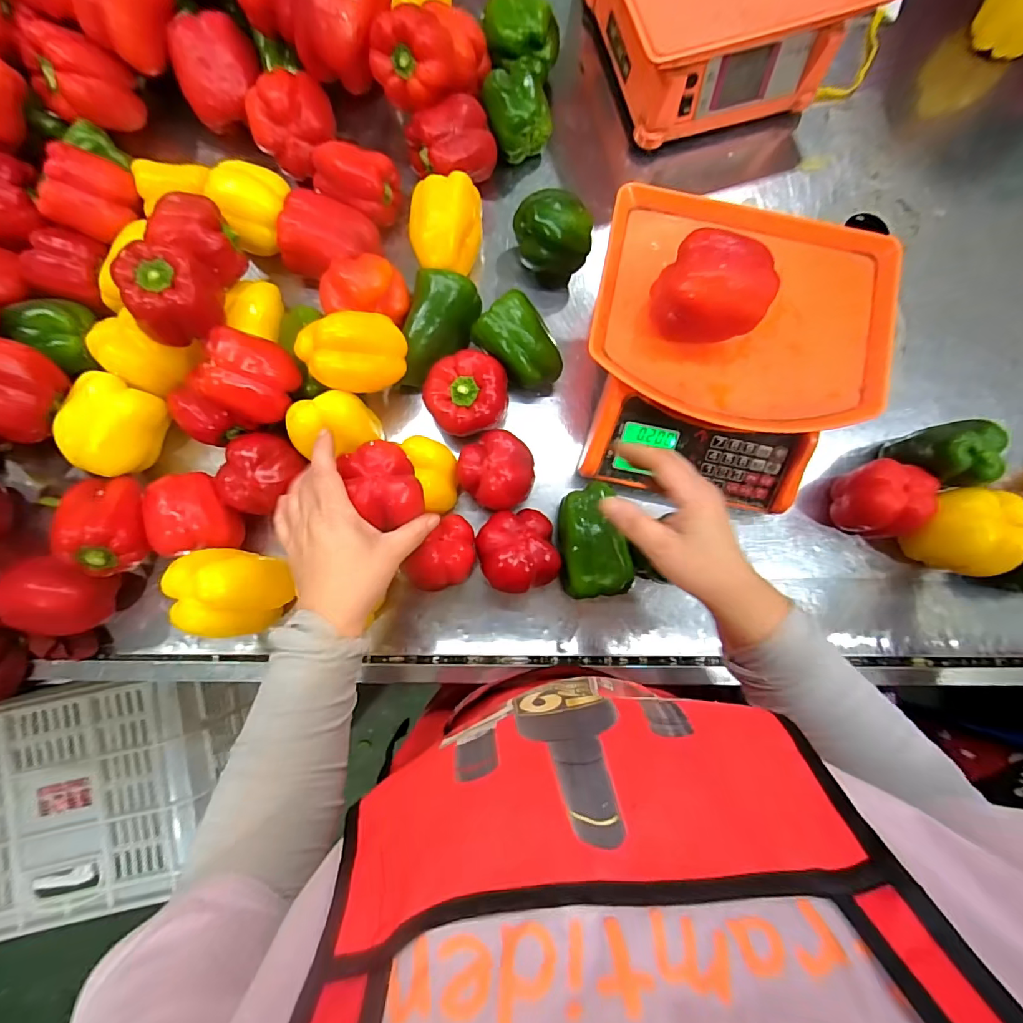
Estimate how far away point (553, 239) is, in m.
0.511
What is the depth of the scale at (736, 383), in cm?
49.4
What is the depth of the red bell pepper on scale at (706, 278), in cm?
41.4
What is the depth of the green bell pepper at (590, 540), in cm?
50.9
